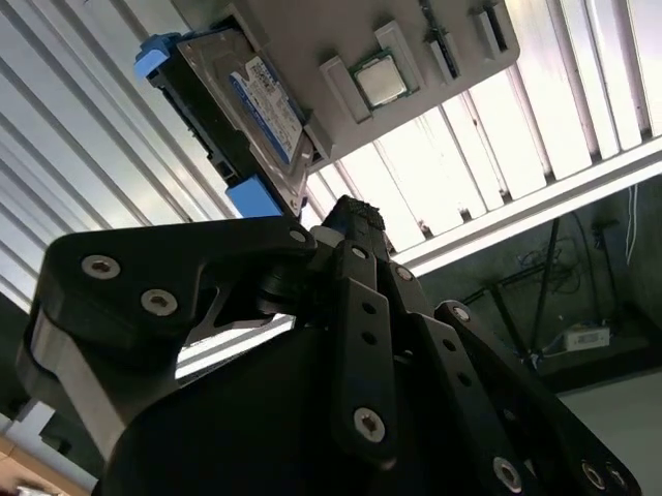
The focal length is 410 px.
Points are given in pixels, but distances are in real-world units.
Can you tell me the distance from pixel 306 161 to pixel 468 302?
1276 millimetres

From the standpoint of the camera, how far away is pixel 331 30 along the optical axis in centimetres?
30.7

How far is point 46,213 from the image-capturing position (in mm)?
415

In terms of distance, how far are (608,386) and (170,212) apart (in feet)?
6.214

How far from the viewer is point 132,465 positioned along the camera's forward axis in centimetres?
5.0

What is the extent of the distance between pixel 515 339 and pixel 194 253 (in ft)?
4.397

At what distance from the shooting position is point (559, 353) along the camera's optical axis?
160.2 centimetres

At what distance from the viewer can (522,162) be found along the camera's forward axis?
363mm

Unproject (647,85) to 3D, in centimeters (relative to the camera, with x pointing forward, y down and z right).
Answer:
(32.4, -12.9, 25.4)

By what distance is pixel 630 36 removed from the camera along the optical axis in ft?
1.008

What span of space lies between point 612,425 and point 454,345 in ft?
6.230

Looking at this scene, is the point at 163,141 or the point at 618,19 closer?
the point at 618,19

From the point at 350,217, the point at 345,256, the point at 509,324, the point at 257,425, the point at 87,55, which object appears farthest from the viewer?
the point at 509,324

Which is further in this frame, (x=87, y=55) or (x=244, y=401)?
(x=87, y=55)

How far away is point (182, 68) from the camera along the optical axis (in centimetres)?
18.7

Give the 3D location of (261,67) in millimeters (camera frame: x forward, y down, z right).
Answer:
(284, -124, -47)

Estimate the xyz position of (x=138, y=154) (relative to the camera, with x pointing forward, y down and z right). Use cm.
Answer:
(37.7, -8.5, -17.6)

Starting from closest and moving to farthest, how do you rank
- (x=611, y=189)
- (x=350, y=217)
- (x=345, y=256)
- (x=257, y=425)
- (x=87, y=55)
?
(x=257, y=425)
(x=345, y=256)
(x=350, y=217)
(x=87, y=55)
(x=611, y=189)

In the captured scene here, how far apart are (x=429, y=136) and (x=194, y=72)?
225 millimetres

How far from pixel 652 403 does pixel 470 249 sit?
165.1cm

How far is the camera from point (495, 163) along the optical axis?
370 millimetres

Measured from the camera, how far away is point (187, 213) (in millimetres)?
408

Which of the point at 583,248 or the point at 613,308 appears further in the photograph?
the point at 613,308
